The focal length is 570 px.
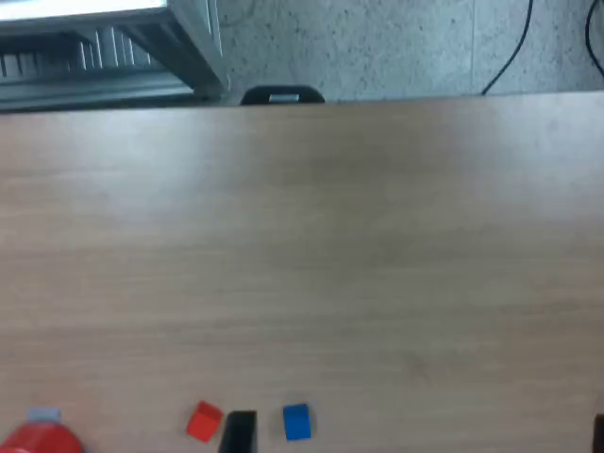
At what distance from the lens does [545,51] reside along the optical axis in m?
1.277

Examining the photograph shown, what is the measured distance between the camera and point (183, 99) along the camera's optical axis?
118.1cm

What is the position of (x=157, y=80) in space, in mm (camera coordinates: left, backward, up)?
(271, -1091, 278)

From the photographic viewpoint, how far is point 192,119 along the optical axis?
0.552 metres

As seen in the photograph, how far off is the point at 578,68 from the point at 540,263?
0.878 metres

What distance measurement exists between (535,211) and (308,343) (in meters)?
0.263

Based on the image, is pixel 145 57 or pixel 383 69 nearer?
pixel 145 57

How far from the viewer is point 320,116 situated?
55.8 centimetres

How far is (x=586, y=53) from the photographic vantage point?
1.281 meters

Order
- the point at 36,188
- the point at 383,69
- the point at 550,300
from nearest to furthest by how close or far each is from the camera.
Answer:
1. the point at 36,188
2. the point at 550,300
3. the point at 383,69

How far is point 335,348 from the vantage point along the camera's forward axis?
589 millimetres

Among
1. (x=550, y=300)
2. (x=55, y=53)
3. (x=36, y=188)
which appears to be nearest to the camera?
(x=36, y=188)

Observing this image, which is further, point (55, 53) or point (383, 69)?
point (383, 69)

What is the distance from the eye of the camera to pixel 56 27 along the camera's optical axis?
0.508 m

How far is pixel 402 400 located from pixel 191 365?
22.0 centimetres

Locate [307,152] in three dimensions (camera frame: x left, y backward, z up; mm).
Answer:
(-6, -562, 74)

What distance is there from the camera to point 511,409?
0.608 m

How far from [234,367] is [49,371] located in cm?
18.2

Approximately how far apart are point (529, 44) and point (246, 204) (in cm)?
97.4

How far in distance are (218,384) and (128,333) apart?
0.339 ft

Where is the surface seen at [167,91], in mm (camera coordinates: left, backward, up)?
(252, -1095, 259)

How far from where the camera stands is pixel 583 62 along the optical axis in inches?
50.52

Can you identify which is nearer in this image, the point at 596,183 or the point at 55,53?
the point at 596,183
